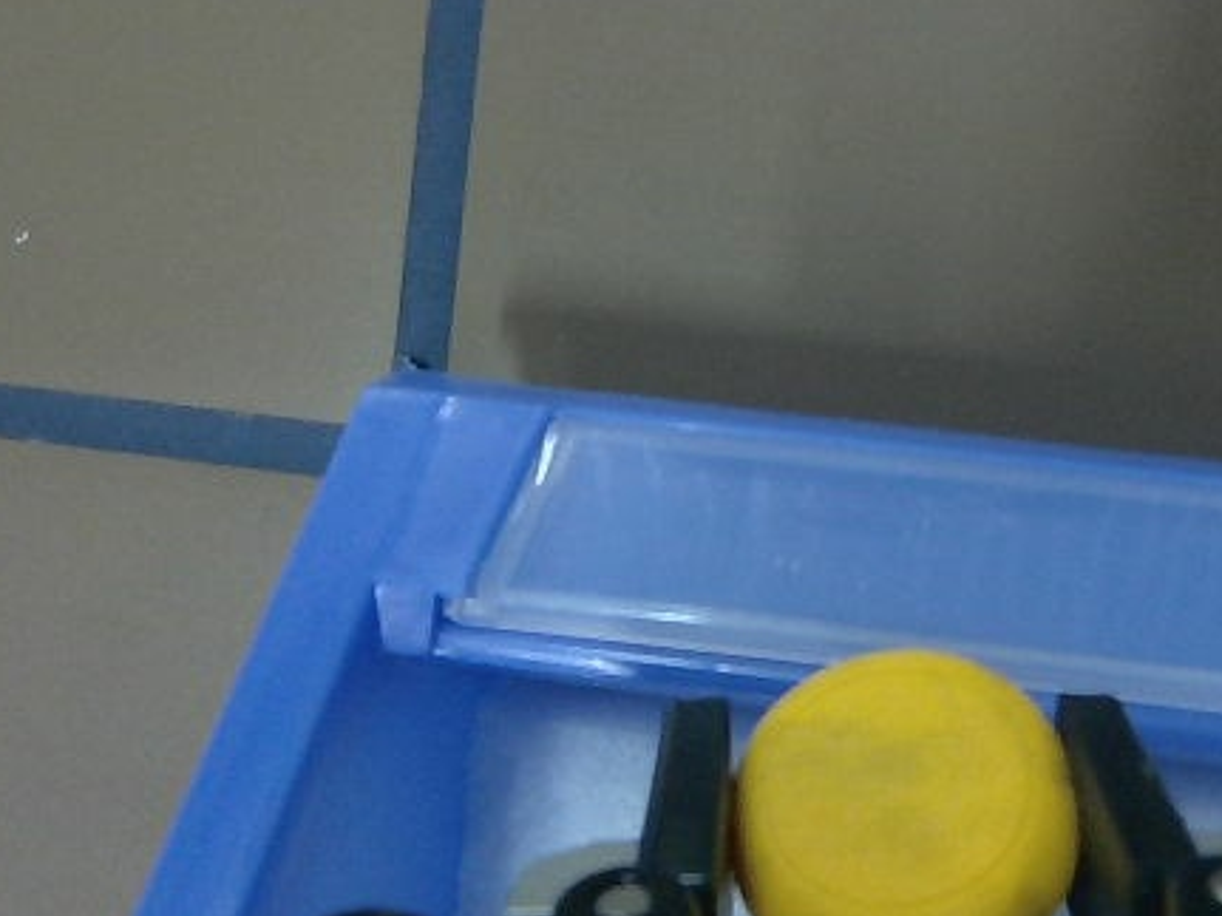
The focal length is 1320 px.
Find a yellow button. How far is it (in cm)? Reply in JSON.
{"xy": [903, 784], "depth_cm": 13.6}
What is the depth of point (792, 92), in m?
0.23
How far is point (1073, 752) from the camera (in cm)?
13.9
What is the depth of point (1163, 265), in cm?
22.6
